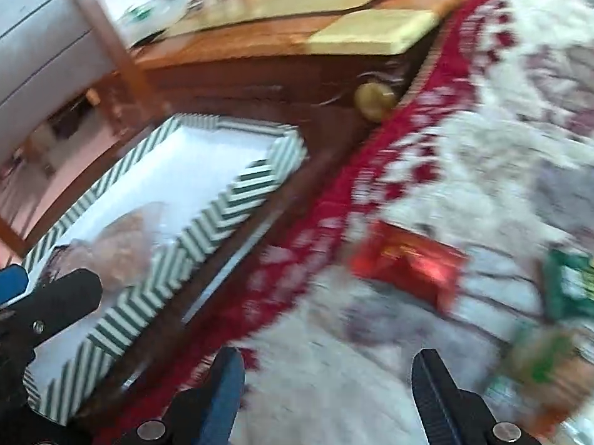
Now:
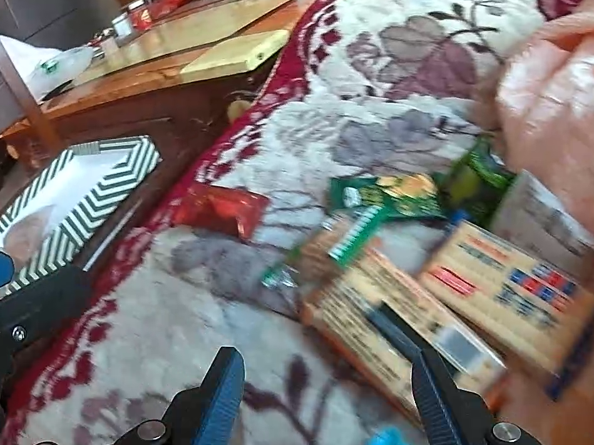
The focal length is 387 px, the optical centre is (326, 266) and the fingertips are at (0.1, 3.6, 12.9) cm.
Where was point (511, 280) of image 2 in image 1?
out of view
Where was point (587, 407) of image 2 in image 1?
out of view
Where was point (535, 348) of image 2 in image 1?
out of view
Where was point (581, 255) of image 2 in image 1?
out of view
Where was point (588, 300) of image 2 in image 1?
out of view
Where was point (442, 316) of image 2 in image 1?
out of view
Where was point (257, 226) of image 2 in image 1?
[457, 294]
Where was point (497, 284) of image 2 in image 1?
out of view
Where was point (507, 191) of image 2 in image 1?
out of view
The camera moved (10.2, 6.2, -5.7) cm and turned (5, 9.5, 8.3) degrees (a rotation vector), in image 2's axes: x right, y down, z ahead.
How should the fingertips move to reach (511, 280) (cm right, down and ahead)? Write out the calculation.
In image 1: out of view, so can't triangulate
Depth ≈ 20.7 cm
Right of the camera ≈ 10.8 cm
Down from the camera ≈ 0.8 cm
Offset = (right, down, depth) − fingertips = (10.8, 0.8, 20.7) − (0.1, 3.6, 12.9) = (10.7, -2.8, 7.8) cm
Is that point where the fingertips would close? no
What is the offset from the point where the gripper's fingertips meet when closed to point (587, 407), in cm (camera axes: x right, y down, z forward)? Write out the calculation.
In image 1: out of view, so can't triangulate
Depth ≈ 15.7 cm
Right of the camera ≈ 13.6 cm
Down from the camera ≈ 7.3 cm
Offset = (right, down, depth) − fingertips = (13.6, 7.3, 15.7) − (0.1, 3.6, 12.9) = (13.5, 3.7, 2.8) cm
Is that point where the fingertips would close? no
